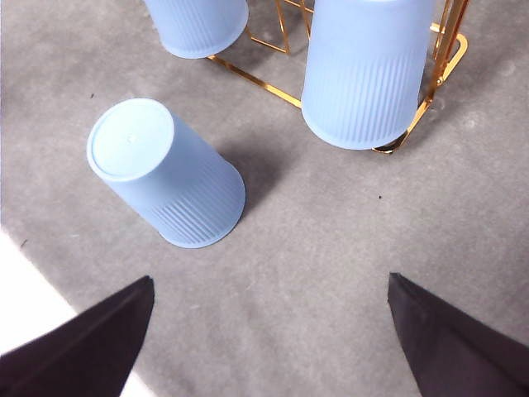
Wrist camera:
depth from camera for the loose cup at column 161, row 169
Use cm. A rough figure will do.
It's about 22 cm away.
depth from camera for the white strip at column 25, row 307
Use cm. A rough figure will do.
It's about 31 cm away.
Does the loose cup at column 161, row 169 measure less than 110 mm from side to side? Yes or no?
Yes
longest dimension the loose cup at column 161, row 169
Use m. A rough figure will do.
0.12 m.
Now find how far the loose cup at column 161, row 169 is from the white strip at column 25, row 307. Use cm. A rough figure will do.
Roughly 21 cm.
